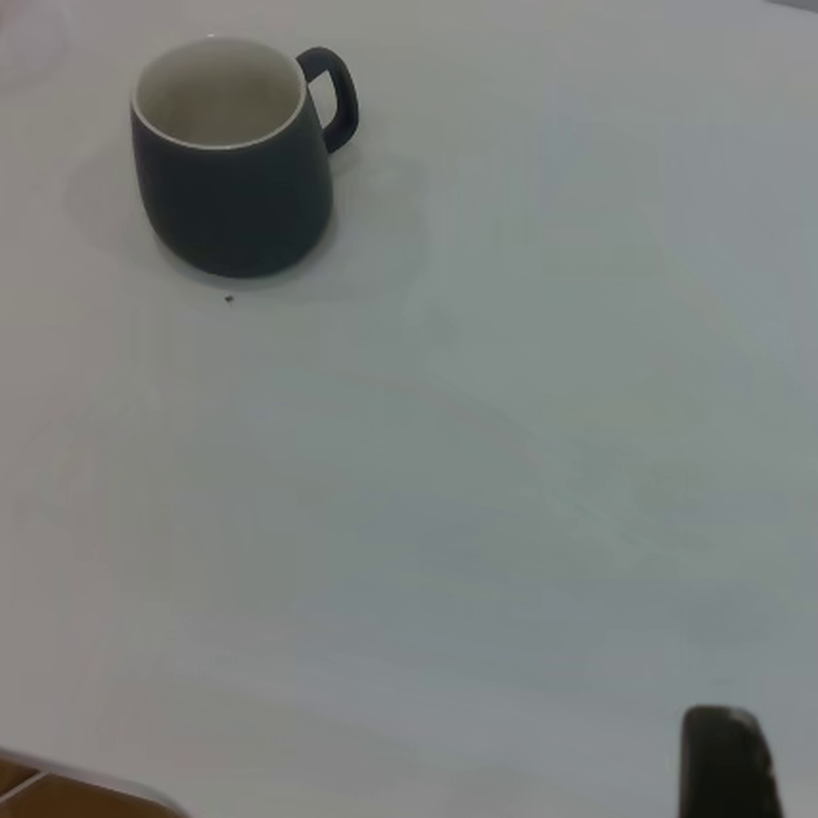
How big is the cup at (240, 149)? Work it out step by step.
True size ≈ 11.2 cm
Edge pixels: (226, 274), (253, 42)
Size in pixels = sqrt((253 - 226)^2 + (274 - 42)^2) = 234 px
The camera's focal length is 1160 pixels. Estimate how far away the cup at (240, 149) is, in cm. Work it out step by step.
Distance from the camera = focal length * true size / size in pixels = 1160 * 11.2 / 234 = 55.5 cm
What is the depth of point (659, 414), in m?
0.568
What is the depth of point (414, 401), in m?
0.565
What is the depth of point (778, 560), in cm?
52.9
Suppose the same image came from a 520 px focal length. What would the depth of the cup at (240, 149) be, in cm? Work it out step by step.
Distance from the camera = focal length * true size / size in pixels = 520 * 11.2 / 234 = 24.9 cm
